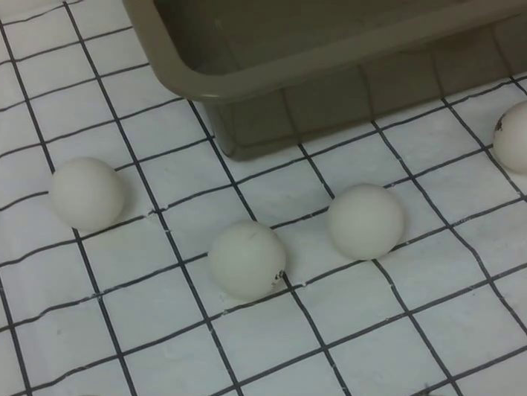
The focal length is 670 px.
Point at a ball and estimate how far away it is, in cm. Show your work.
Pixel: (365, 211)
Edges: (326, 221), (404, 221)
Size in pixels = 404 - 326 = 78 px
Actual size ≈ 4.0 cm
Distance = focal length × actual size / size in pixels = 670 × 4.0 / 78 = 34.4 cm
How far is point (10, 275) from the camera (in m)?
0.371
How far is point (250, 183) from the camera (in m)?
0.397
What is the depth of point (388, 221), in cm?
34.5
